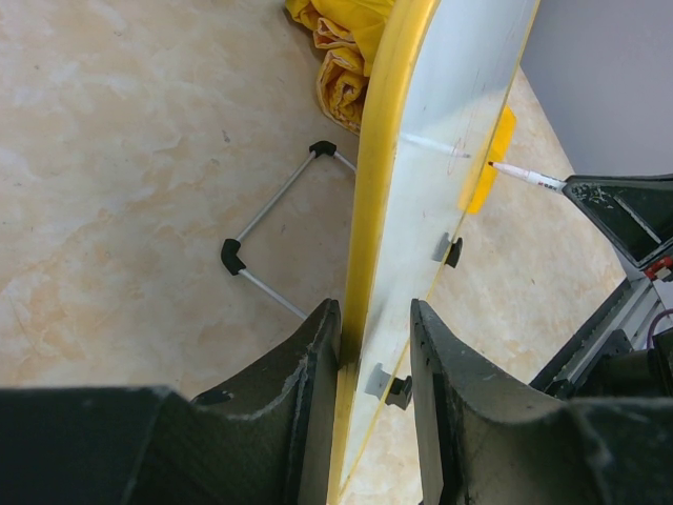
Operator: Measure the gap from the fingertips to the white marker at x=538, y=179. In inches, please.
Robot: 10.3 inches
